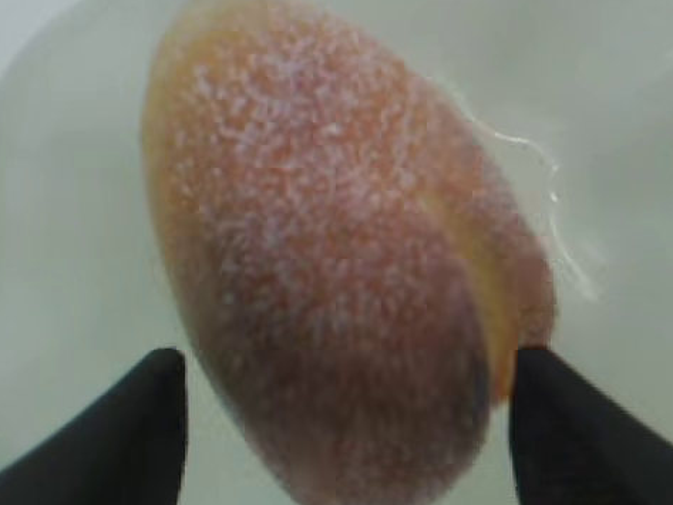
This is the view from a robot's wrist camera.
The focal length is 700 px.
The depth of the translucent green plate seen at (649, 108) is 19.5 cm.
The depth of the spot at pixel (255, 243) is 10.9 cm.
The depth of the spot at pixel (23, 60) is 16.2 cm.
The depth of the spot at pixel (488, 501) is 21.2 cm.
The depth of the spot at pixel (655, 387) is 20.3 cm.
